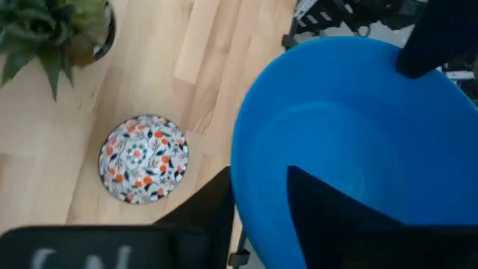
Operator: Give the potted plant's coordinates in the camera frame, in centimeters, with axes x right, y down, z forward.
Robot: (-16.2, -9.4, 21.3)
